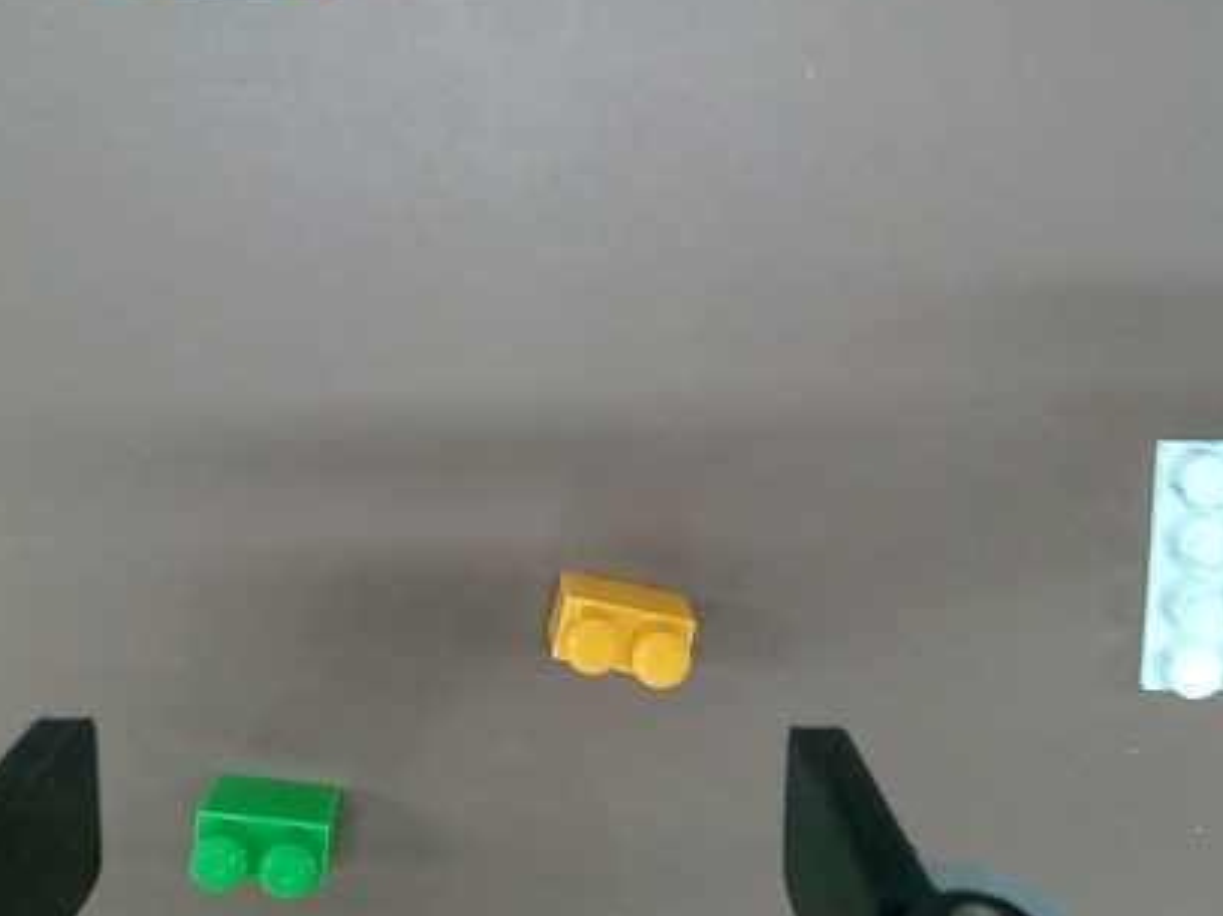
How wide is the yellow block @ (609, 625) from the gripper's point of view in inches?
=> 1.6 inches
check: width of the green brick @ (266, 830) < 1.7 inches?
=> No
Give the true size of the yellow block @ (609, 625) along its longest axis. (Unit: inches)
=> 2.5 inches
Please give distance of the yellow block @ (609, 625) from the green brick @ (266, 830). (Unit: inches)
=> 7.3 inches
